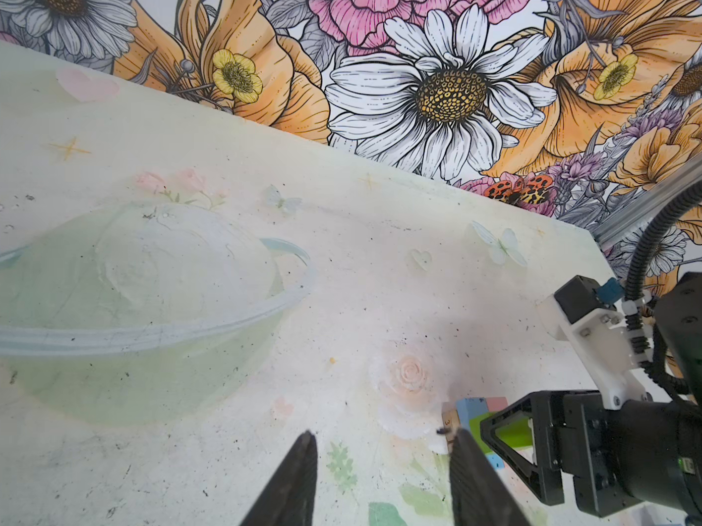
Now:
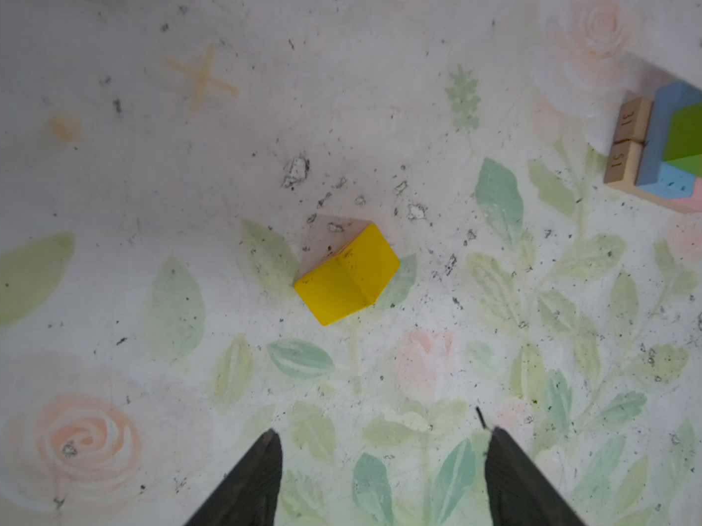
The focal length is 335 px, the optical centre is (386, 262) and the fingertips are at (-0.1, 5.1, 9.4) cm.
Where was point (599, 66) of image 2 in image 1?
[418, 397]
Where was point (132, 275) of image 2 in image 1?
out of view
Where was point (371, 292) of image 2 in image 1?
out of view
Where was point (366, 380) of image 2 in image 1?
out of view
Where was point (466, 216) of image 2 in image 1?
out of view
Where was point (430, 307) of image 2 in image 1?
out of view
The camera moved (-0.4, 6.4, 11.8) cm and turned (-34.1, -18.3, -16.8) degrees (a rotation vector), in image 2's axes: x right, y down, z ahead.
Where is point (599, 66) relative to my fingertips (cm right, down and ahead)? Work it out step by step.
Match in image 1: (418, 397)
Lens distortion: small, but non-square pixels can throw off triangulation
Depth by eye ≈ 21.9 cm
Right of the camera ≈ 14.0 cm
Down from the camera ≈ -12.0 cm
Offset = (right, down, depth) − fingertips = (14.0, -12.0, 21.9) − (-0.1, 5.1, 9.4) = (14.1, -17.1, 12.5) cm
Between the fingers? no
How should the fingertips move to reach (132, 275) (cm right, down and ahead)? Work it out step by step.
Match in image 1: out of view, so can't triangulate
Depth by eye ≈ 16.2 cm
Right of the camera = (x − centre x) × depth ÷ focal length = (132 − 386) × 16.2 ÷ 335 = -12.3 cm
Down from the camera = (y − centre y) × depth ÷ focal length = (275 − 262) × 16.2 ÷ 335 = 0.6 cm
Offset = (right, down, depth) − fingertips = (-12.3, 0.6, 16.2) − (-0.1, 5.1, 9.4) = (-12.2, -4.5, 6.8) cm
Between the fingers? no
